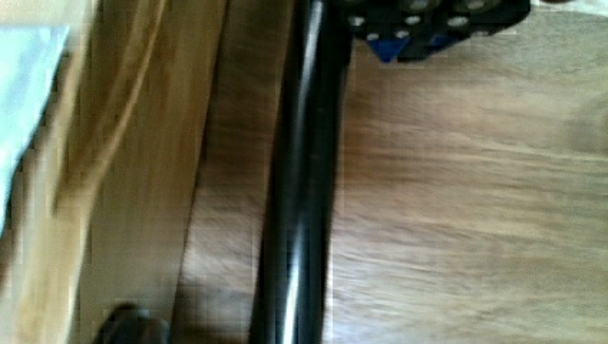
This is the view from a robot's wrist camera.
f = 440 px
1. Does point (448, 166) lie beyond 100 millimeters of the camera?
Yes.
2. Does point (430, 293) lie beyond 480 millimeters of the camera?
No.
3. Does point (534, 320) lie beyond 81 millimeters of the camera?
Yes.
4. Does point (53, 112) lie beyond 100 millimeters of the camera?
Yes.
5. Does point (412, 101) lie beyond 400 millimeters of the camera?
No.
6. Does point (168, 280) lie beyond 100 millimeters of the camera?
Yes.
